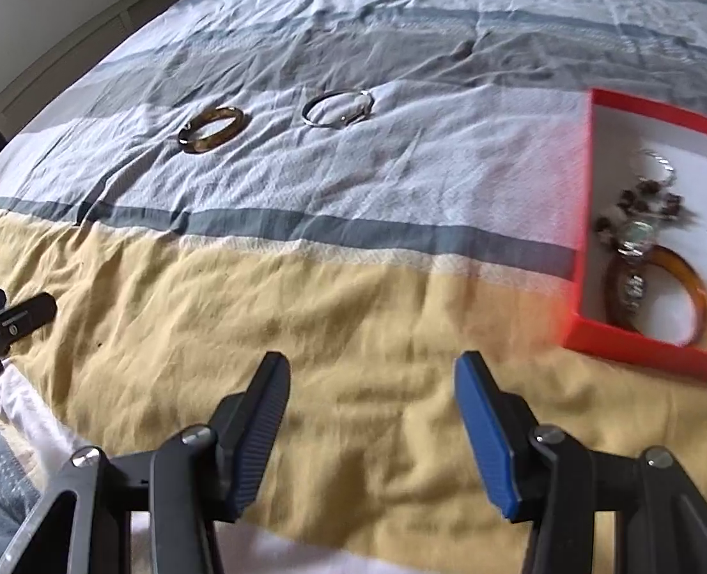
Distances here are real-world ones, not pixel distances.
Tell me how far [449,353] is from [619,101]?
24.1 centimetres

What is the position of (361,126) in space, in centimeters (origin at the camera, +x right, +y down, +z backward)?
(0.6, -13.9, -32.0)

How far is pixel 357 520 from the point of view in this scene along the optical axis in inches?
6.54

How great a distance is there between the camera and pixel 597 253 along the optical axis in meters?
0.21

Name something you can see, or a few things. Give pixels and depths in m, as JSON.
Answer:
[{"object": "red box", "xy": [690, 350], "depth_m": 0.134}]

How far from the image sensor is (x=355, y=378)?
201 mm

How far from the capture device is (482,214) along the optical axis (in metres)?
0.24

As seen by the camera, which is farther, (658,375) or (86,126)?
(86,126)

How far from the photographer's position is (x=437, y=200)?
25.7cm

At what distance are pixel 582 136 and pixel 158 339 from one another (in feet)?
1.15

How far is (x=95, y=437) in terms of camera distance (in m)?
0.20

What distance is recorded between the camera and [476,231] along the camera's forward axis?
0.23m

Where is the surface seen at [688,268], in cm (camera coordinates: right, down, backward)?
(20.6, -0.7, -17.8)

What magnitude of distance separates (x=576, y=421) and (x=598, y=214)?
0.14 meters

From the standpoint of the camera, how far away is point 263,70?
1.393 ft

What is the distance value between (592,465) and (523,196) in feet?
0.71

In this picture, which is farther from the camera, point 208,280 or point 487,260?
point 208,280

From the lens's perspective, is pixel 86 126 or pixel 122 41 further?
pixel 122 41
